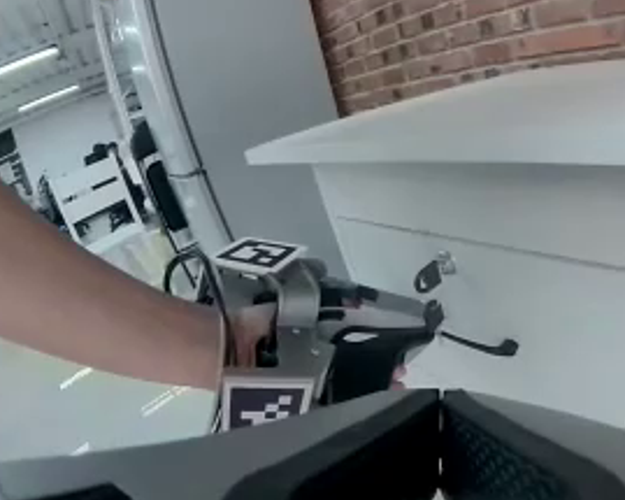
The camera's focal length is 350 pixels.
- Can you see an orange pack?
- No.
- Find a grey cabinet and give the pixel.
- (205, 47)
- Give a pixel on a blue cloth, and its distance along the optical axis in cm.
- I can't see the blue cloth here.
